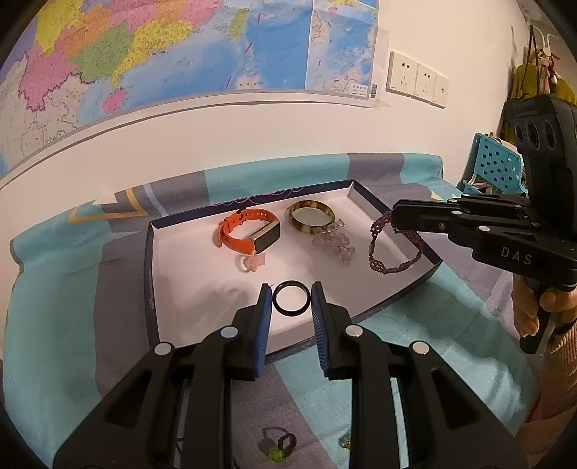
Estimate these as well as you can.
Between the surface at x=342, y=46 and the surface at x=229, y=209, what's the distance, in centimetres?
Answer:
Approximately 31.4 cm
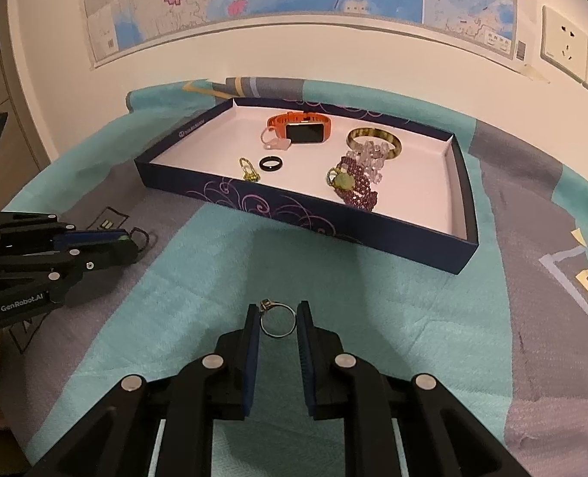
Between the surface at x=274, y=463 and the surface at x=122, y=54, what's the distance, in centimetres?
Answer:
Approximately 75.0 cm
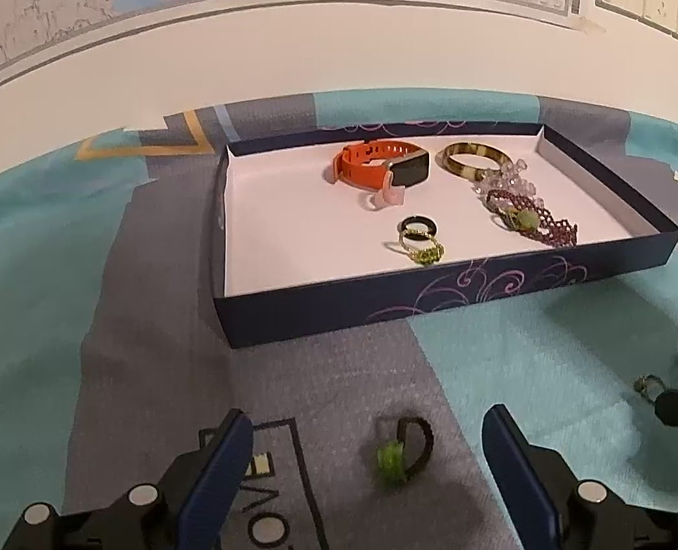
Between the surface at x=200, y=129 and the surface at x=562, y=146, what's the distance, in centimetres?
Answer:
Approximately 33.6 cm
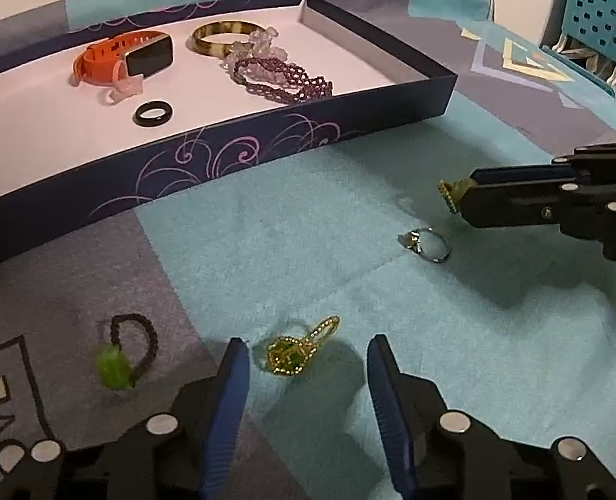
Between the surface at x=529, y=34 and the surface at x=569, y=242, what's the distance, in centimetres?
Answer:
Approximately 77.2 cm
